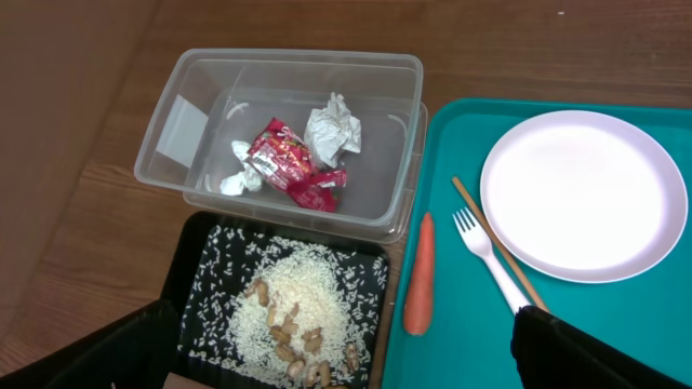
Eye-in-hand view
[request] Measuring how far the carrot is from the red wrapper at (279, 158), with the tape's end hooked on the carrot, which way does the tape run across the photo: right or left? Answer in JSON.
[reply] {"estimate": "left"}
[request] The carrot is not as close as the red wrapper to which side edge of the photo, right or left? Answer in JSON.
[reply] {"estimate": "left"}
